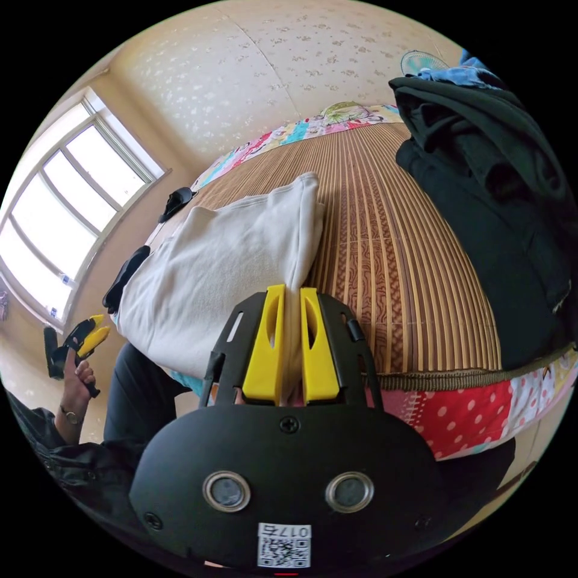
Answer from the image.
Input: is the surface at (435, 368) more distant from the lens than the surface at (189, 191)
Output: no
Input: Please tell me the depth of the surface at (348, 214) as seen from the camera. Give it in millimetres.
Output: approx. 197 mm
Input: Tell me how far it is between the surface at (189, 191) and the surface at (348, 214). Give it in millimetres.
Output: approx. 958 mm
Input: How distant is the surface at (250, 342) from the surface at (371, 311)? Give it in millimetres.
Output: approx. 98 mm
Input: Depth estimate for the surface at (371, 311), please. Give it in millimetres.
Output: approx. 127 mm
